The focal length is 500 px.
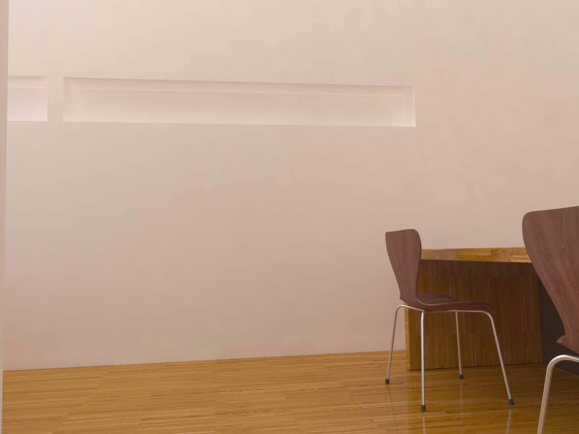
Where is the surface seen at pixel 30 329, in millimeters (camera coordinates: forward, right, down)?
(2760, -1424, 618)

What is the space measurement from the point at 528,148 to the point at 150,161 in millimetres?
2396

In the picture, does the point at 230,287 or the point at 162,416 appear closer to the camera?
the point at 162,416

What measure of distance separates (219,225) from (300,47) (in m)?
1.21

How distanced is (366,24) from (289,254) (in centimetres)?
154

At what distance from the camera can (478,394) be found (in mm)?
2092

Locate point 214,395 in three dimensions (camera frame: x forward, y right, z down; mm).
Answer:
(2155, -324, 769)

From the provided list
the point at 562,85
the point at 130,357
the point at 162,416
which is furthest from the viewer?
the point at 562,85

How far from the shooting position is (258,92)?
3235 mm

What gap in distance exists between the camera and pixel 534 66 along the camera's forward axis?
3314mm

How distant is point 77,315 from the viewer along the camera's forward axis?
9.19 feet

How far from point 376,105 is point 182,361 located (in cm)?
204

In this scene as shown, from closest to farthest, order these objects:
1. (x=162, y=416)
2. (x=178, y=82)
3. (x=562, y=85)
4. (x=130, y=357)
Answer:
(x=162, y=416) < (x=130, y=357) < (x=178, y=82) < (x=562, y=85)

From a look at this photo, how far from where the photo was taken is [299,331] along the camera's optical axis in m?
2.97

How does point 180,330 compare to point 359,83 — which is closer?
point 180,330

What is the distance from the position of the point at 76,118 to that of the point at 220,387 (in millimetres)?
1883

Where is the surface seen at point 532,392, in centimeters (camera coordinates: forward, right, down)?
(210, 102, 74)

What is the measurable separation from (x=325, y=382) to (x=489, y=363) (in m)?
0.89

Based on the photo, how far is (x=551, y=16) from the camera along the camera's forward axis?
3359mm

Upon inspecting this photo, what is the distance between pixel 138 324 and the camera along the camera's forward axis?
112 inches

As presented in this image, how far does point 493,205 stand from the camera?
320cm

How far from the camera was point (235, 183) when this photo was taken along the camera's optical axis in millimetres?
2978

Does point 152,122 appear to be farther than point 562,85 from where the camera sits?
No
